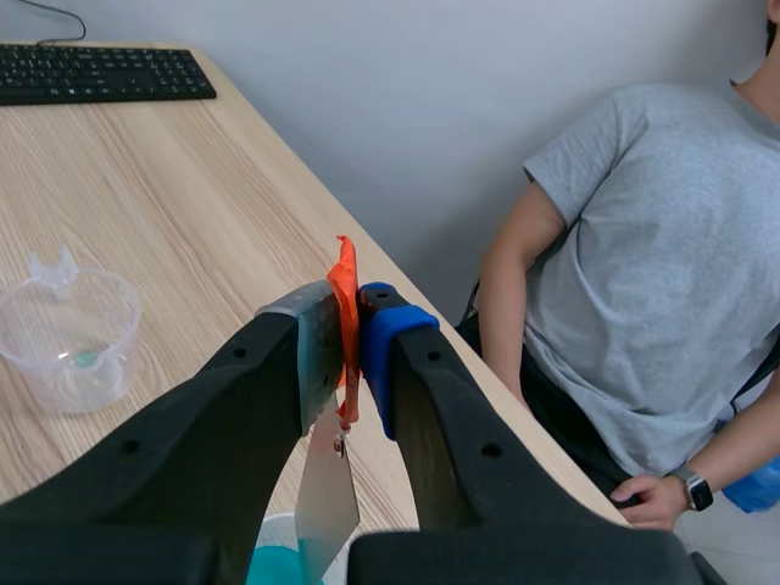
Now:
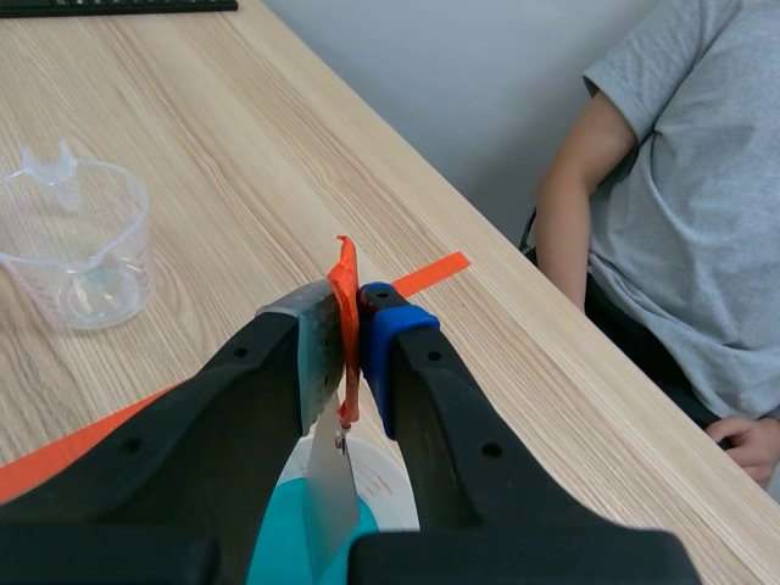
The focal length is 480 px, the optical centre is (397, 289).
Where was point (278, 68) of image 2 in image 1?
[251, 155]
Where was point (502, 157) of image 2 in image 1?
[454, 224]
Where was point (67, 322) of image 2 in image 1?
[58, 405]
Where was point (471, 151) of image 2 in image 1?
[426, 218]
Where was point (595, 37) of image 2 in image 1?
[534, 129]
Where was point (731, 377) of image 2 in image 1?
[639, 440]
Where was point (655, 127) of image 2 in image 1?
[581, 215]
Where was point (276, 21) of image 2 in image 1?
[250, 107]
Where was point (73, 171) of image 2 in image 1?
[74, 275]
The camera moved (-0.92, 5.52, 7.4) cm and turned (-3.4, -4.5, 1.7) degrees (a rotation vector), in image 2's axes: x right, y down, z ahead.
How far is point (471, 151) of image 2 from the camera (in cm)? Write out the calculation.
Same point in image 1: (426, 218)
Lens distortion: small
Without the rotation = (426, 218) rotated by (3.4, 4.5, -1.7) degrees = (462, 187)
Parallax in y = 187 - 151 = 36 px
Pixels from centre = 187 - 289 = -102 px
Depth = (focal length × move down - pixels from centre × move ahead) / parallax = (480 × 5.52 - (-102) × 7.4) / 36 = (2649.6 - (-754.8)) / 36 = 3404.4 / 36 = 94.6 cm
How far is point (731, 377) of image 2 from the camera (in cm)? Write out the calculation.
Same point in image 1: (639, 440)
Lens distortion: small
Without the rotation = (639, 440) rotated by (3.4, 4.5, -1.7) degrees = (688, 407)
Parallax in x = 688 - 731 = -43 px
Pixels from centre = 688 - 397 = 291 px
Depth = (focal length × move right - pixels from centre × move ahead) / parallax = (480 × (-0.92) - 291 × 7.4) / (-43) = (-441.6 - 2153.4) / (-43) = -2595 / (-43) = 60.3 cm
